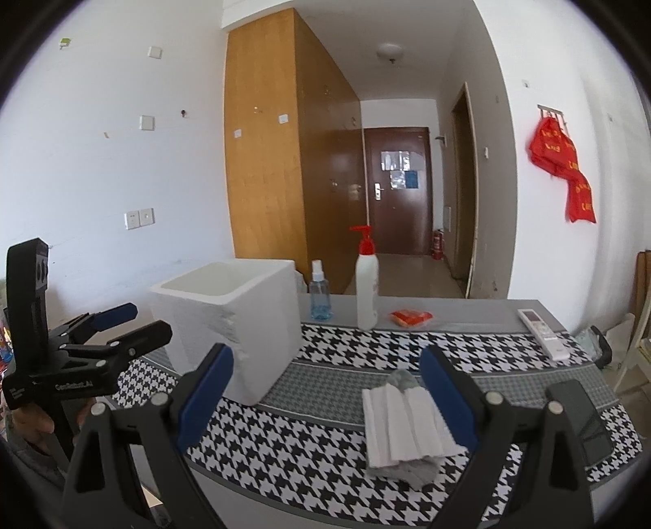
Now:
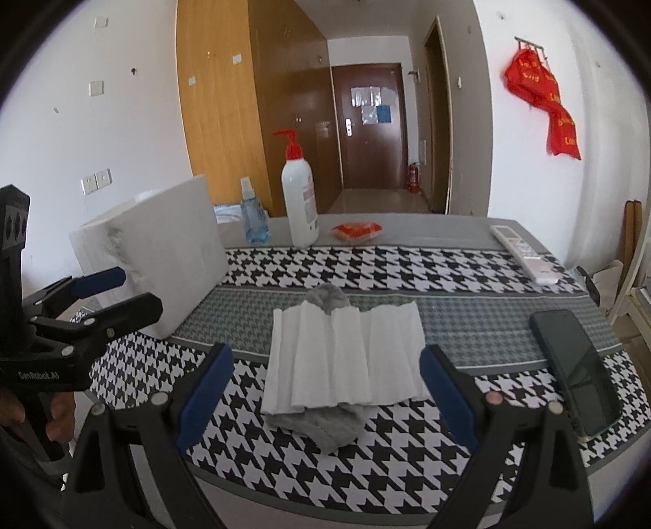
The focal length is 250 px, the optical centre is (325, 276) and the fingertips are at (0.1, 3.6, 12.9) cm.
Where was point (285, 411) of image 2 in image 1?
[386, 464]
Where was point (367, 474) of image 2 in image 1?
[442, 501]
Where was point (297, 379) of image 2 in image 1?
[392, 442]
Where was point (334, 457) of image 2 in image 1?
[419, 493]
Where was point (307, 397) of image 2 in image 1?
[402, 454]
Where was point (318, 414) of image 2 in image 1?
[409, 465]
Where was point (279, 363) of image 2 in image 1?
[376, 431]
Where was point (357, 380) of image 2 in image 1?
[432, 440]
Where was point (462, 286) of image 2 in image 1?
[497, 367]
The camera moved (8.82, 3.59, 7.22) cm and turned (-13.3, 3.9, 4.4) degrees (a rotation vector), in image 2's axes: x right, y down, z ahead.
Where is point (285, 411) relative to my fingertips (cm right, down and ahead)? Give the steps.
Same point in image 1: (386, 464)
Lens distortion: too large to triangulate
Depth ≈ 16.3 cm
Right of the camera ≈ -3.0 cm
Down from the camera ≈ 9.9 cm
Offset = (right, down, depth) − fingertips = (-3.0, 9.9, 16.3) − (0.1, 3.6, 12.9) = (-3.1, 6.3, 3.4) cm
Between the fingers? no
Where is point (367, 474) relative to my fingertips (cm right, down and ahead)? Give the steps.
Same point in image 1: (442, 501)
Lens distortion: too large to triangulate
Depth ≈ 12.8 cm
Right of the camera ≈ 2.8 cm
Down from the camera ≈ 13.4 cm
Offset = (right, down, depth) − fingertips = (2.8, 13.4, 12.8) − (0.1, 3.6, 12.9) = (2.7, 9.8, -0.1) cm
Between the fingers? no
